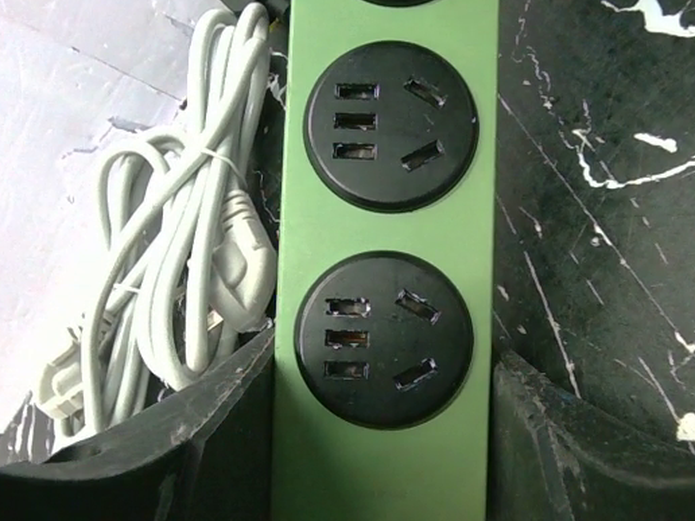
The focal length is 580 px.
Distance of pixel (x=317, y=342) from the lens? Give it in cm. 11.4
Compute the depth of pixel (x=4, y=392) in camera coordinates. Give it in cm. 48.9
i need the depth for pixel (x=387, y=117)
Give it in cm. 11.5
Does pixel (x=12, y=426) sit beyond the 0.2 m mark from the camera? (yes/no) yes
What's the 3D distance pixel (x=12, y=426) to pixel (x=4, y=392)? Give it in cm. 3.7
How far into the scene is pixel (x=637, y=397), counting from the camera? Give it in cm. 11.9
